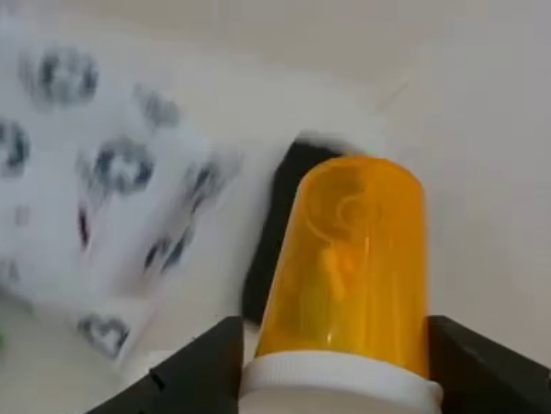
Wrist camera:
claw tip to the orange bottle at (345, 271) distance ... 23 mm.
